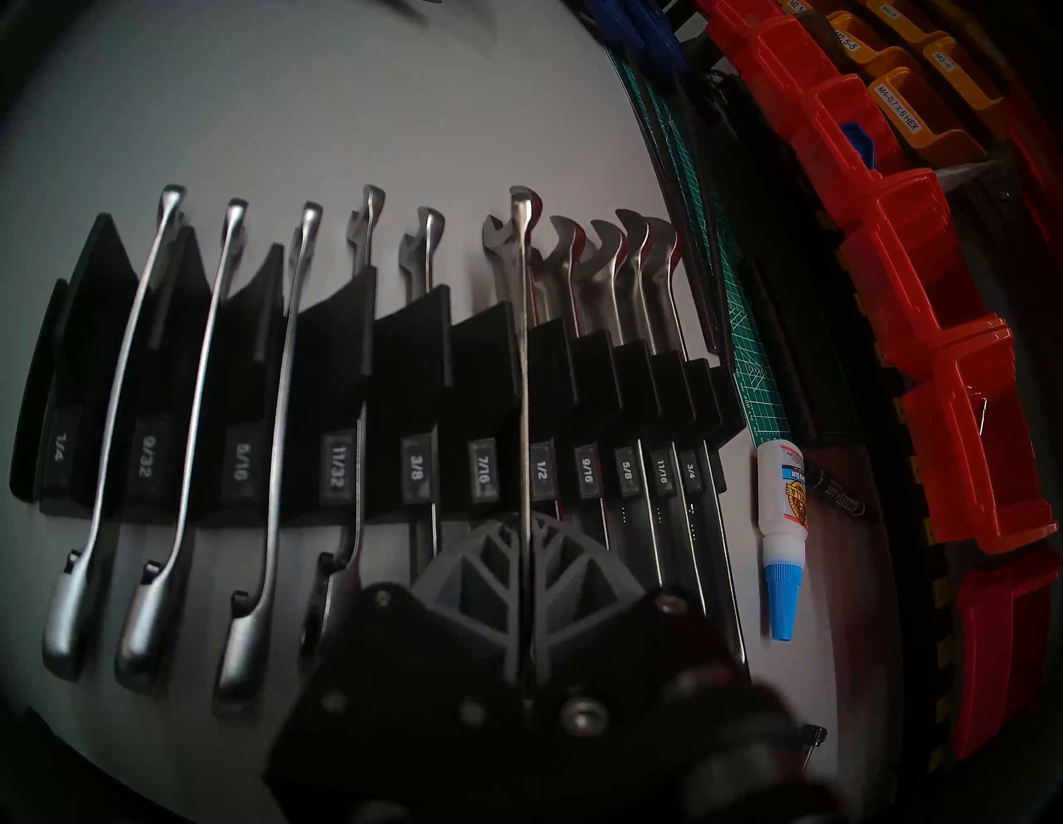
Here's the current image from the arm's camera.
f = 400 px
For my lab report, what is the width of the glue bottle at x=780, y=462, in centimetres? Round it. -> ~2 centimetres
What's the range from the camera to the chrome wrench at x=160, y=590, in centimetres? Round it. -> ~7 centimetres
